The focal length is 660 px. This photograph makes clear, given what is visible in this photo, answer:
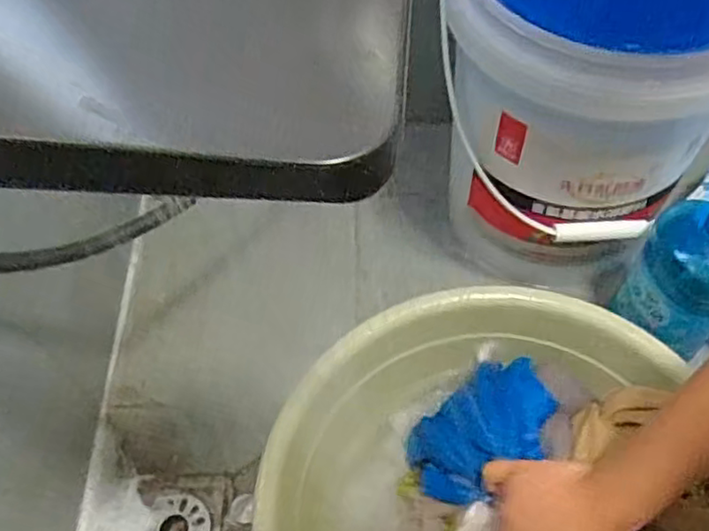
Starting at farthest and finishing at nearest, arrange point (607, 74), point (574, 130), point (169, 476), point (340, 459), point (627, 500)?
point (169, 476) > point (340, 459) > point (574, 130) > point (607, 74) > point (627, 500)

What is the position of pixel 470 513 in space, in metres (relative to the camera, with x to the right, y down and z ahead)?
(0.097, 0.206, 0.520)

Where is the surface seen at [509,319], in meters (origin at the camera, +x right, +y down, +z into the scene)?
(0.147, 0.052, 0.608)

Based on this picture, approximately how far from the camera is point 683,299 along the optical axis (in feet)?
2.071

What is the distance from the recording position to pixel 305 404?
58.7 centimetres

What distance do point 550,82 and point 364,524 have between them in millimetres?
412

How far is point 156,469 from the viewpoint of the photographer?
2.277 ft

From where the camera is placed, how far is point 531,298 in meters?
0.605

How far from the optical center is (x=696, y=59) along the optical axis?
49.9cm

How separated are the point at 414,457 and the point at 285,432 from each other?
0.412 ft

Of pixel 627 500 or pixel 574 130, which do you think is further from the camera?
pixel 574 130

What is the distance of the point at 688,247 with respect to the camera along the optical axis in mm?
628

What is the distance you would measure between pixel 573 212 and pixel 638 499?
321 millimetres

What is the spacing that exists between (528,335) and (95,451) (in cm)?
46.9

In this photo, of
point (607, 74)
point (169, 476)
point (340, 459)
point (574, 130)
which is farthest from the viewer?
point (169, 476)

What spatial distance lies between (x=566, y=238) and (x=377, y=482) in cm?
31.4

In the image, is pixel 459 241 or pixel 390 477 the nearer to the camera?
pixel 390 477

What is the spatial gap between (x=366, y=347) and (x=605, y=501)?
246 millimetres

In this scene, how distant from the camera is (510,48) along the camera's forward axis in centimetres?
54.1

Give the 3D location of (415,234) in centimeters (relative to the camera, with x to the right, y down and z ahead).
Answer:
(7.8, -3.7, 83.1)

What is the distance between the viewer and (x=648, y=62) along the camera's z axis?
503 millimetres

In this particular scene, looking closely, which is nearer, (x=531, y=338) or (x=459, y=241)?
(x=531, y=338)

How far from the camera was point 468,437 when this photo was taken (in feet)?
1.847
